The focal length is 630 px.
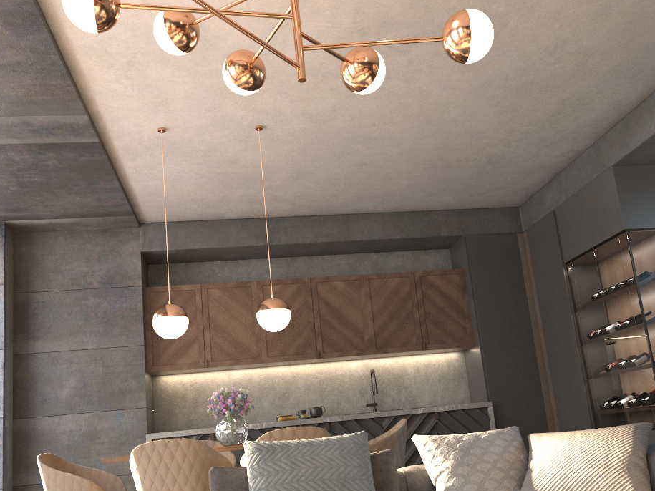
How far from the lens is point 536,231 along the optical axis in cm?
667

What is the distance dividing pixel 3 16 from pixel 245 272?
3941 millimetres

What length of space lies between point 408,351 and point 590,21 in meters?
3.65

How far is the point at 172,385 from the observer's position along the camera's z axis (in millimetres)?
6476

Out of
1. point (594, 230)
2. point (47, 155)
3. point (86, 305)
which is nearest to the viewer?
point (47, 155)

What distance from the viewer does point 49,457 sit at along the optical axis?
12.9 ft

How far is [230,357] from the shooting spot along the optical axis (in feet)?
20.7

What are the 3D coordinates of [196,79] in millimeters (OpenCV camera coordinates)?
(-831, -1044, 4142)

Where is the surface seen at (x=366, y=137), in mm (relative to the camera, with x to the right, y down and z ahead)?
(308, -854, 5119)

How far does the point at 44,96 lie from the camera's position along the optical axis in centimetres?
407

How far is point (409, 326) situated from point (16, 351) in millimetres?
3872

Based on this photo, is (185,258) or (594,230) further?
(185,258)

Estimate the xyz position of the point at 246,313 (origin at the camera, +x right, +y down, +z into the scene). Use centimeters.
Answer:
(-83, 70, 646)

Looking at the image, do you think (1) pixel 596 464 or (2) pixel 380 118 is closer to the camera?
(1) pixel 596 464

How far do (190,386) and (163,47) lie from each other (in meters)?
4.45

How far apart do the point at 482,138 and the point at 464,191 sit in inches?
46.6

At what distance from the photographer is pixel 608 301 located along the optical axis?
5.47 meters

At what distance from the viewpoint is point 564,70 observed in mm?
4448

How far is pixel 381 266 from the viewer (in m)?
7.17

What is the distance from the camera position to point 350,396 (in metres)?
6.68

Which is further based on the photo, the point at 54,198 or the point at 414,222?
the point at 414,222

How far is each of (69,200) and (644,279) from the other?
491 centimetres

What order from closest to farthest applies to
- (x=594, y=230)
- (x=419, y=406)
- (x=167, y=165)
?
(x=167, y=165) < (x=594, y=230) < (x=419, y=406)
